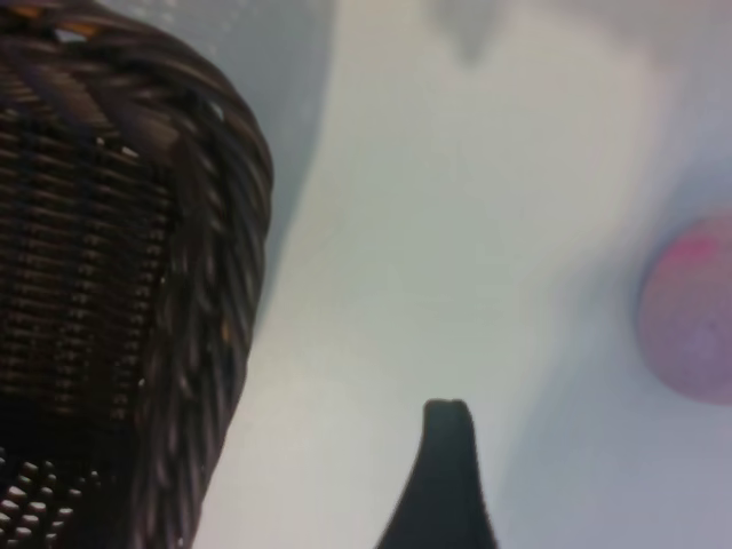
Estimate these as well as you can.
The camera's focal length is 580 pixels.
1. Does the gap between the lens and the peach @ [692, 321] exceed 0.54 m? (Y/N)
N
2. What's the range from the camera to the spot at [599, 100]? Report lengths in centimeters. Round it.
27 cm
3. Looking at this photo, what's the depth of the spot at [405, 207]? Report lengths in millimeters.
276 mm
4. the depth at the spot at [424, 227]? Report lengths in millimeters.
277 mm
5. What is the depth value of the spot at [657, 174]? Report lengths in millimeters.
274 mm
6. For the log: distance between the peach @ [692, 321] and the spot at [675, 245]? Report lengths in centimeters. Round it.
4 cm
